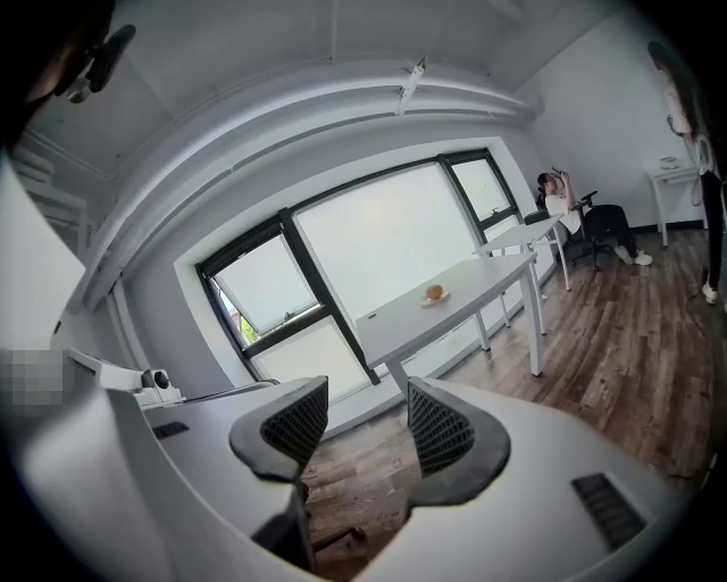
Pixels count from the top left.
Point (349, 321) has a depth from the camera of 1.42 m.
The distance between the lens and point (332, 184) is 1.24 m.
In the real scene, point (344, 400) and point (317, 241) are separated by 1.42 m, point to point.
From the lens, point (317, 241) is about 1.36 m away.
